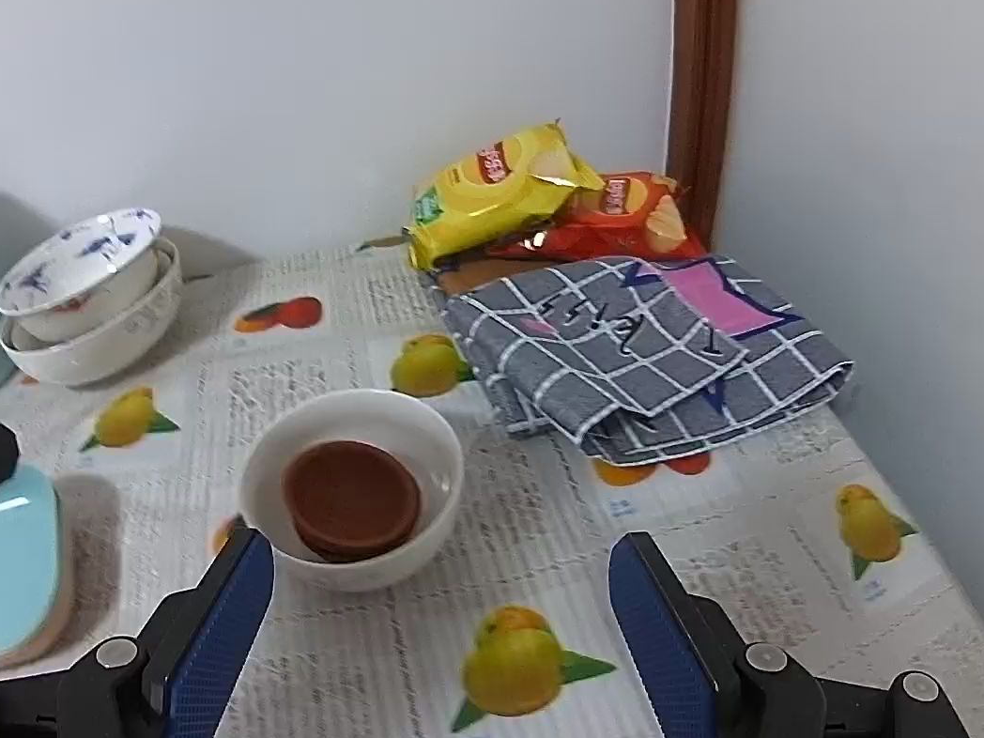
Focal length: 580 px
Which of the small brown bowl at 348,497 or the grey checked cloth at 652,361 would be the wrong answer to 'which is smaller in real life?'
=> The grey checked cloth.
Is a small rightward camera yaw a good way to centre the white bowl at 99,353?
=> No.
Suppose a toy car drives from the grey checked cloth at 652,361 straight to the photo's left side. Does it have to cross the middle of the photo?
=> Yes.
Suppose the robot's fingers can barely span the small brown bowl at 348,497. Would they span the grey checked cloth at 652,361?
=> No.
